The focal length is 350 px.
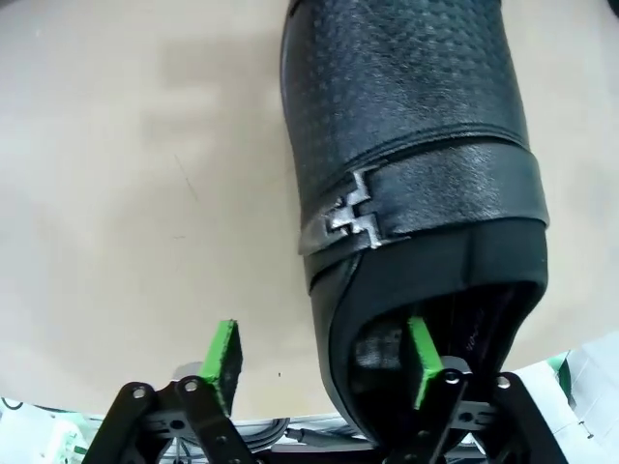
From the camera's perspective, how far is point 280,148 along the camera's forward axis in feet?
0.520

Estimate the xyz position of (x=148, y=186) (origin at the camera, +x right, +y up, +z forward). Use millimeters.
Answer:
(-78, 24, 159)

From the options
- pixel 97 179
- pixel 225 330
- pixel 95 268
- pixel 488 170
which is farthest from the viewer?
pixel 95 268

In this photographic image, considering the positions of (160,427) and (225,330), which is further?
(225,330)

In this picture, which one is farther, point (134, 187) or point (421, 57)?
point (134, 187)

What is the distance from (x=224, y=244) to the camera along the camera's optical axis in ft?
0.578

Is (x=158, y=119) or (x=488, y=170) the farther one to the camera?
(x=158, y=119)

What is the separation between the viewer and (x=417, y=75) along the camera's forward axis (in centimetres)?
9.2

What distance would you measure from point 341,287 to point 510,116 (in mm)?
73

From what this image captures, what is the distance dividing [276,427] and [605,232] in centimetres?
45.8

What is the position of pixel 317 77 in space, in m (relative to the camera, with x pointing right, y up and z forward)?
(0.003, 0.052, 0.109)

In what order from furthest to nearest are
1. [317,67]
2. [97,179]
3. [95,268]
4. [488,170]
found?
[95,268], [97,179], [317,67], [488,170]

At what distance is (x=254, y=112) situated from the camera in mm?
150

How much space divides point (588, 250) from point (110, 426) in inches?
11.96

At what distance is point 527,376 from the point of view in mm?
429

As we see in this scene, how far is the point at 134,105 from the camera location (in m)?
0.142

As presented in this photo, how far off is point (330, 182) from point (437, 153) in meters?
0.034

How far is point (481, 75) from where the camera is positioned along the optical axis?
90 mm

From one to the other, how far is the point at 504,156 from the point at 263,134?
4.12 inches

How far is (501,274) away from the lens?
8.5 cm

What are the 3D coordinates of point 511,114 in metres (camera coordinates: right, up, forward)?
(0.062, 0.037, 0.090)

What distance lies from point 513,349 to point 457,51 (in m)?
0.244

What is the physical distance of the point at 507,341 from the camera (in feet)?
0.356
